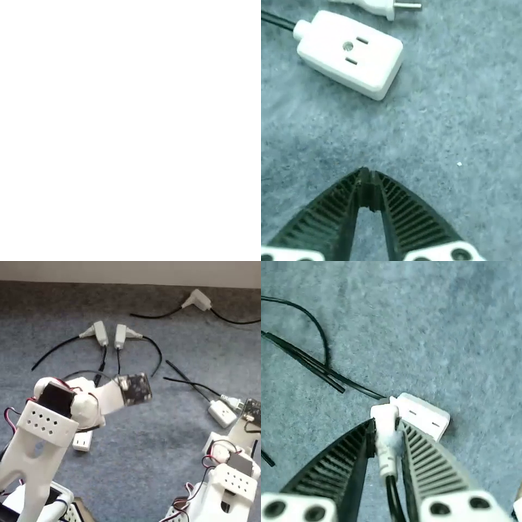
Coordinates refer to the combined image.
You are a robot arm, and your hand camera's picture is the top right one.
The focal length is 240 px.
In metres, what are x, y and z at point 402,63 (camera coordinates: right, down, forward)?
(0.007, -0.040, 0.148)

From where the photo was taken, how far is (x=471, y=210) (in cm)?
14.0

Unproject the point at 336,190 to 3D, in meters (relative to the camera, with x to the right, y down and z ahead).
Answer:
(-0.024, 0.026, 0.107)

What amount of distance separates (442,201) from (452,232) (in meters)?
0.056

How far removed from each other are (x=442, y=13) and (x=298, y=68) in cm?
9.4

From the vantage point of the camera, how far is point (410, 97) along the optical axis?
0.479ft

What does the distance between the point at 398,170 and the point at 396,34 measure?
82 mm

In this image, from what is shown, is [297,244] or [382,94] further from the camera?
[382,94]

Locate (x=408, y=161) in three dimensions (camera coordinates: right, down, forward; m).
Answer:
(0.010, 0.018, 0.143)

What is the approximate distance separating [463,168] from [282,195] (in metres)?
0.106

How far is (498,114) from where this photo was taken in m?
0.144

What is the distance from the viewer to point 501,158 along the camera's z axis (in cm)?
14.2

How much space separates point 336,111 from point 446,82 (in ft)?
0.222

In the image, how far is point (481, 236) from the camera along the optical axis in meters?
0.139

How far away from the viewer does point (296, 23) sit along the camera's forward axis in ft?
0.496

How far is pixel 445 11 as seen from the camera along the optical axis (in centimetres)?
15.0

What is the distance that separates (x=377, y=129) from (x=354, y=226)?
0.190 feet

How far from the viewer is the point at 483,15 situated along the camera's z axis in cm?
14.9

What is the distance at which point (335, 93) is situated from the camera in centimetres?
14.7

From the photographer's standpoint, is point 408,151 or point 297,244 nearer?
point 297,244
